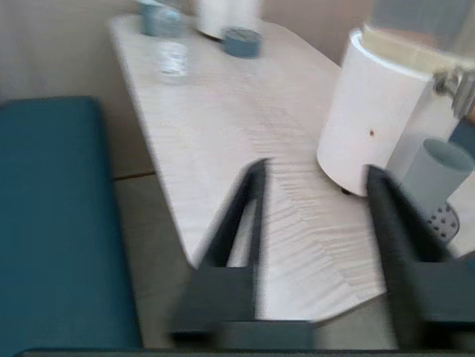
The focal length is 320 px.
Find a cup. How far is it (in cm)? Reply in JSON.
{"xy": [438, 172], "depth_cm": 42.2}
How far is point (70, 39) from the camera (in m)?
1.14
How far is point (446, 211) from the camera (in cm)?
52.3
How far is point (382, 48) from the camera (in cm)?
45.2
